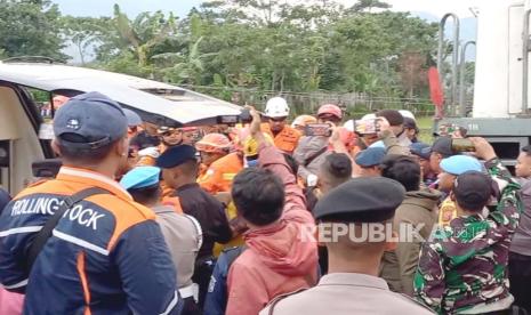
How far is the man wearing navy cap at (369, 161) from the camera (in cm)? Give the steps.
Endpoints: (355, 157), (385, 157)
Actual size ≈ 18.6 cm
Size in pixels = 385 - 355 = 30 px
Focal length ≈ 730 px
Distance = focal length * actual size / size in pixels = 730 * 18.6 / 30 = 452.6 cm
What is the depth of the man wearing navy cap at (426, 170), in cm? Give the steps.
Endpoints: (414, 142), (431, 184)
Actual size ≈ 38.1 cm
Size in pixels = sqrt((431 - 414)^2 + (184 - 142)^2) = 45 px
Distance = focal length * actual size / size in pixels = 730 * 38.1 / 45 = 618.1 cm
